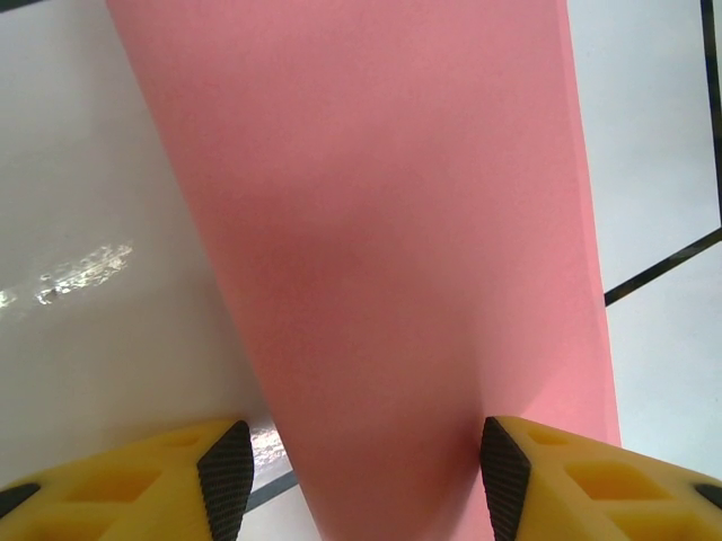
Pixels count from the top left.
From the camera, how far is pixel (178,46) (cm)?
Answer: Roughly 7.1 centimeters from the viewpoint.
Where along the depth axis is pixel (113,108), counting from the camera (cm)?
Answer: Pixel (113,108) sits about 7.2 centimeters away.
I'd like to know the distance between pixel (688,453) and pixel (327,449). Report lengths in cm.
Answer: I get 12.4 centimeters.
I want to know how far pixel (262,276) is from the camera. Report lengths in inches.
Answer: 3.3 inches or so.
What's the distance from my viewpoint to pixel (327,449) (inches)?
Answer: Roughly 3.7 inches.
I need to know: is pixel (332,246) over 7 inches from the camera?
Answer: Nope.
